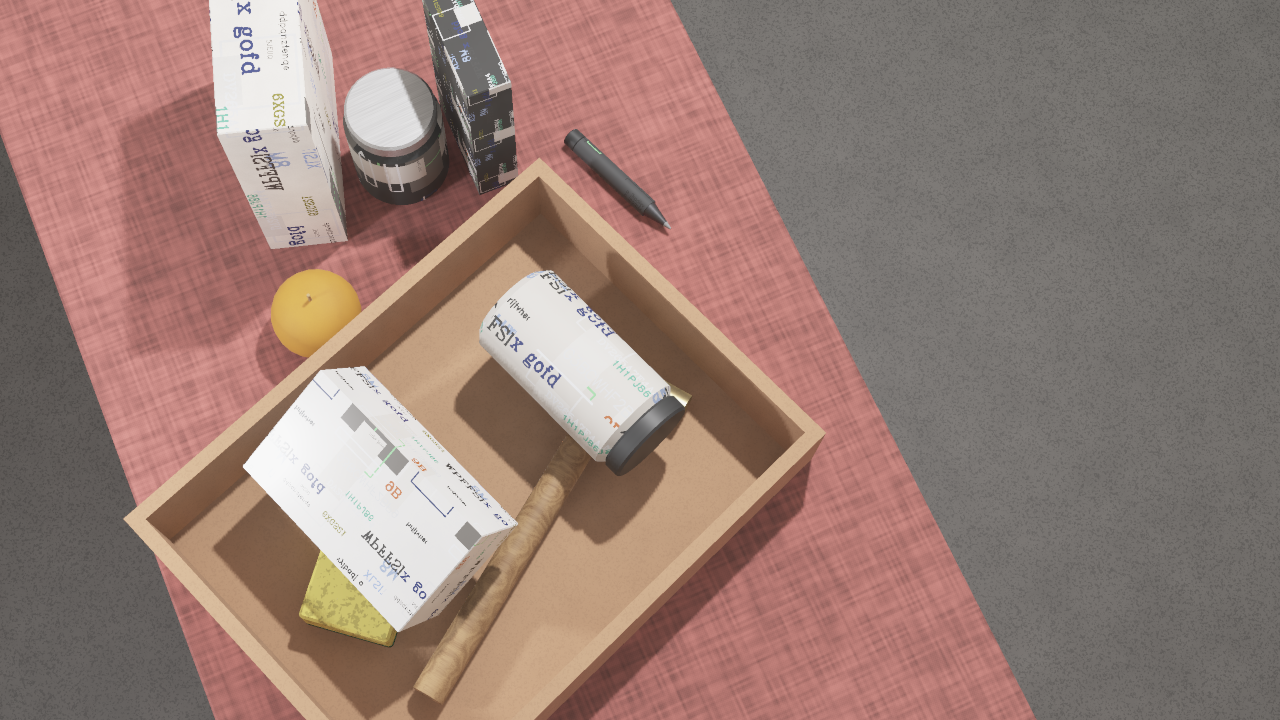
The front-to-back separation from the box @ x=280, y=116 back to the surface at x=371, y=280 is 19 centimeters.
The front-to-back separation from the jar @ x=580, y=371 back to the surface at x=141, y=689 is 61 centimeters.
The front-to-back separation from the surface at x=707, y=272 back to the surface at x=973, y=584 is 55 centimeters.
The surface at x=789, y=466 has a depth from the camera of 118 centimeters.
